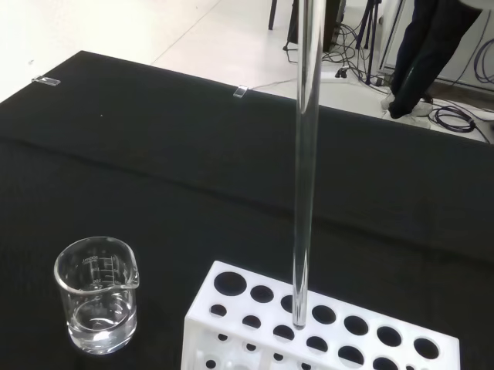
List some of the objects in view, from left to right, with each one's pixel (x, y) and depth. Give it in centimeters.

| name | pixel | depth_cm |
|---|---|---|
| glass beaker | [97, 277] | 46.7 |
| white power strip | [326, 76] | 299.5 |
| black tripod | [370, 18] | 329.8 |

